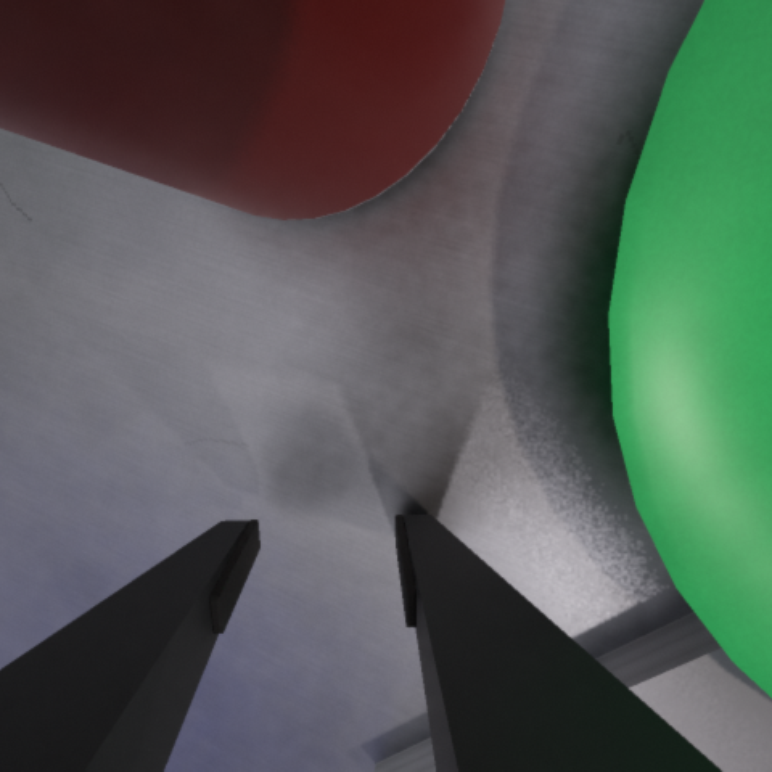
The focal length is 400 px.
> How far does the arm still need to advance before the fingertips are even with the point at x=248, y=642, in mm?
around 15 mm
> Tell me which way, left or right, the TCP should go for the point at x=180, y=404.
left
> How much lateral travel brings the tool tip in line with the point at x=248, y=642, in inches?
left: 1.0 in
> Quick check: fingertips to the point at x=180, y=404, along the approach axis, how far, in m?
around 0.016 m
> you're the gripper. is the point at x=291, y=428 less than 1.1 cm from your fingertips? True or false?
false
